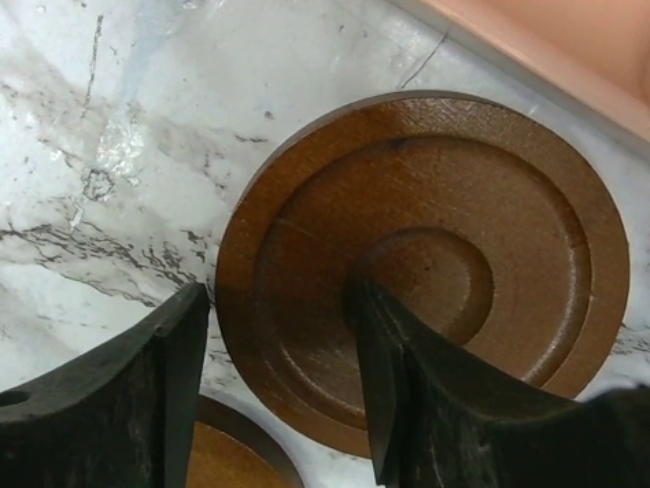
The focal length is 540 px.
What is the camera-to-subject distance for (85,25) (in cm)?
12.9

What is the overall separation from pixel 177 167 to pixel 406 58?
0.215ft

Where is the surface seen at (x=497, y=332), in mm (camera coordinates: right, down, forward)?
(48, 24, 152)

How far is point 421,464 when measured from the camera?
0.260 ft

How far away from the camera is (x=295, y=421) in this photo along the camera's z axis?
162 mm

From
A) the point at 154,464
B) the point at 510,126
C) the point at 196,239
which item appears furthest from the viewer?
the point at 196,239

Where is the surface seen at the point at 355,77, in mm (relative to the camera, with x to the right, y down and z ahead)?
(8, -41, 133)

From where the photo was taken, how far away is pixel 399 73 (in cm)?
13.3

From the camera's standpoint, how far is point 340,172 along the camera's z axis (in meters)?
0.13

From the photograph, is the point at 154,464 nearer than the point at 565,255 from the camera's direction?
Yes

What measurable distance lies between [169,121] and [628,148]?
119mm

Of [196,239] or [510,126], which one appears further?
[196,239]

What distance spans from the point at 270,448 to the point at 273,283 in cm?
6.1

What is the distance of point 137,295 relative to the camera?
0.518 feet

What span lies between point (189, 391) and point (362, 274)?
5.4cm

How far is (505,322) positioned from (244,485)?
0.315 feet

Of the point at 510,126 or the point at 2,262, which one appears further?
the point at 2,262

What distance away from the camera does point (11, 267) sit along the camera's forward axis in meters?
0.15

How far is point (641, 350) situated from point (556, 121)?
0.08 meters

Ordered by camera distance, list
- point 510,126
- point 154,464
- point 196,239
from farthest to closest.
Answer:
point 196,239, point 510,126, point 154,464

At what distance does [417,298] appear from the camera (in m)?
0.15

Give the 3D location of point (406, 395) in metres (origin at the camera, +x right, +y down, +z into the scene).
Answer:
(0.013, 0.024, 0.088)

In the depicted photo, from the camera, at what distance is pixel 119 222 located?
0.489 ft
